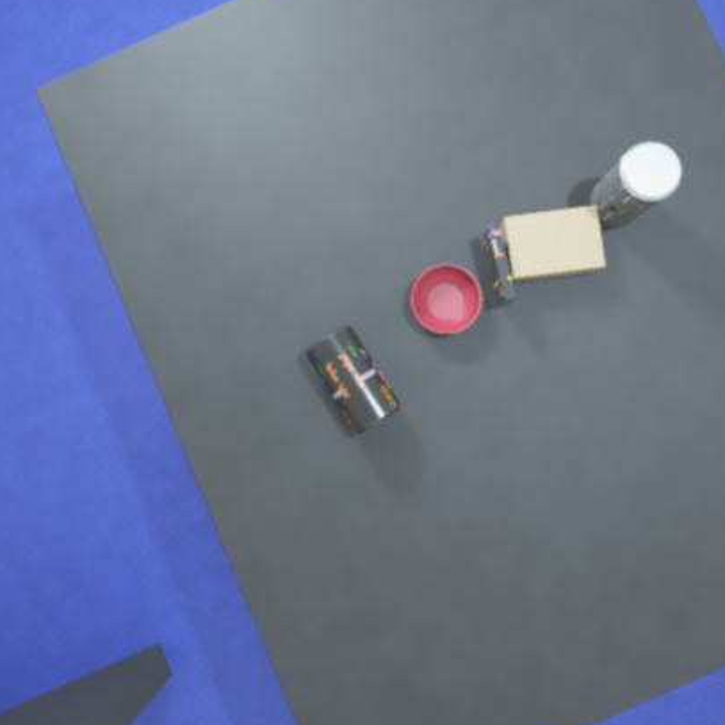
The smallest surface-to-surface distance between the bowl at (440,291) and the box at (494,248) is 2 cm.
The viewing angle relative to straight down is 5°.
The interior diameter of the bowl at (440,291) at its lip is 8 cm.
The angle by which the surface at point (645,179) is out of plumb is 90°.
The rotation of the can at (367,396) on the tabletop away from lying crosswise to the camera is 57°.
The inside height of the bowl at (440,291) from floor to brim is 3 cm.
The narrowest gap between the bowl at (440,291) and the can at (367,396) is 8 cm.
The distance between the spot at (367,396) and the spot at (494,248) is 23 cm.
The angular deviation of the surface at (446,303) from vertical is 90°.
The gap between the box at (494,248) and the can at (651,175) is 13 cm.
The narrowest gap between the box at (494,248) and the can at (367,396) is 17 cm.
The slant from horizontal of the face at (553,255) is 0°.
